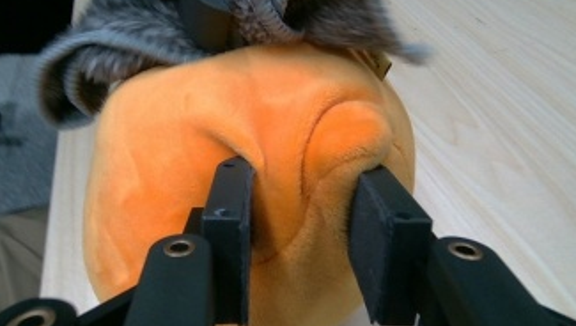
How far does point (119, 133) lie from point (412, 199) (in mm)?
87

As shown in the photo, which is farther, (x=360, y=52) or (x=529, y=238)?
(x=529, y=238)

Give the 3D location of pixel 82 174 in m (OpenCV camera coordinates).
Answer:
(-0.121, 0.007, 0.218)

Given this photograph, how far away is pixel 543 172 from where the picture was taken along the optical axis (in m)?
0.226

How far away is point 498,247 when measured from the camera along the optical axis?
0.193 metres

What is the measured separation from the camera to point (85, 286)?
17.3 cm

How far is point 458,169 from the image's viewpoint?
0.743ft

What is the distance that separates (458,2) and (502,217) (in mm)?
241

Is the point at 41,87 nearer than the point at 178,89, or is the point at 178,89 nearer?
the point at 178,89

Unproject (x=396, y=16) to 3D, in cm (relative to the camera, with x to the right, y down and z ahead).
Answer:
(9.5, -13.0, 34.6)

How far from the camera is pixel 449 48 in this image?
0.311 m

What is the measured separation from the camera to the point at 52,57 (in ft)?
0.430

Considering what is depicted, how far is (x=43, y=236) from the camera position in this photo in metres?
0.284

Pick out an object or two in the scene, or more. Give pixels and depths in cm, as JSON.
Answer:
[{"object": "orange plush", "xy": [194, 139], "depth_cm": 9.8}]

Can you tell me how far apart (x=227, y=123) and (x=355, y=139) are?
32 mm

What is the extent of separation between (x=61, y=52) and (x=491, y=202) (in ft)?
0.699

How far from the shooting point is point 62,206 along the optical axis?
0.202 m

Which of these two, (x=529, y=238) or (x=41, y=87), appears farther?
(x=529, y=238)
